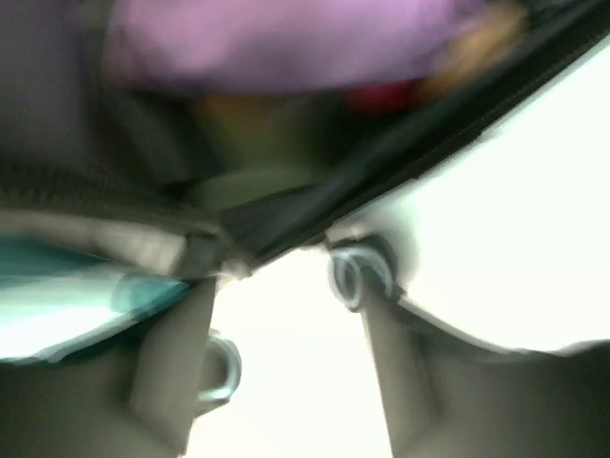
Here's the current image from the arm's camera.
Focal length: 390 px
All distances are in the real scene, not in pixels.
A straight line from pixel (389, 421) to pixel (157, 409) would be 5.6 cm long.
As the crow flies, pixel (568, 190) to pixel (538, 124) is 4.0 cm.
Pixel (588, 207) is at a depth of 20.9 cm.
